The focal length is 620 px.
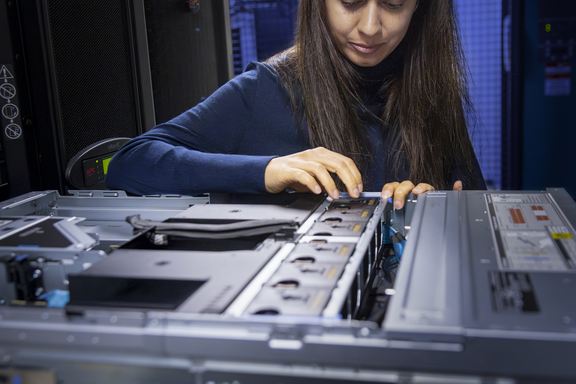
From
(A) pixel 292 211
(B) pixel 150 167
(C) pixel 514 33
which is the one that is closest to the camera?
(A) pixel 292 211

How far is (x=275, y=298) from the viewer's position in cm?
66

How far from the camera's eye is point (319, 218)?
96 cm

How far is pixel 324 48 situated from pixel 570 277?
3.03 ft

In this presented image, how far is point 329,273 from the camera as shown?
71 cm

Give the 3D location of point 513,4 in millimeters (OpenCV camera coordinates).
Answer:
(1143, -952, 3117)

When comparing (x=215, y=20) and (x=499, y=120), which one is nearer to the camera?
(x=215, y=20)

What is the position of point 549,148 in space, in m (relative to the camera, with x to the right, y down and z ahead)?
(1.50, -0.25, 3.53)

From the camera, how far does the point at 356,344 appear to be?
0.56m

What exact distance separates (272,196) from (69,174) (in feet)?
1.42

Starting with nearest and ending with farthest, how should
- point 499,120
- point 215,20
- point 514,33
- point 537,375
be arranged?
point 537,375 < point 215,20 < point 514,33 < point 499,120

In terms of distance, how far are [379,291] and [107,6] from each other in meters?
1.02

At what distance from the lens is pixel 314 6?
4.77 ft

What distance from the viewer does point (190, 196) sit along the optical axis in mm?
1166

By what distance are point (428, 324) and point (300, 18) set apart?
1.08 meters

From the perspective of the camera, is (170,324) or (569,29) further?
(569,29)

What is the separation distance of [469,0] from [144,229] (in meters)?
3.55

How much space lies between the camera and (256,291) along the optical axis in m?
0.69

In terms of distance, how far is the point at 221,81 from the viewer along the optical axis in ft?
7.38

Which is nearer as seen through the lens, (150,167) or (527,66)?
(150,167)

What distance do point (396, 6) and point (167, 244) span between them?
78 centimetres

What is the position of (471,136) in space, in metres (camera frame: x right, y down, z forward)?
(0.47, -0.14, 1.59)

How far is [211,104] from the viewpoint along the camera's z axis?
57.4 inches
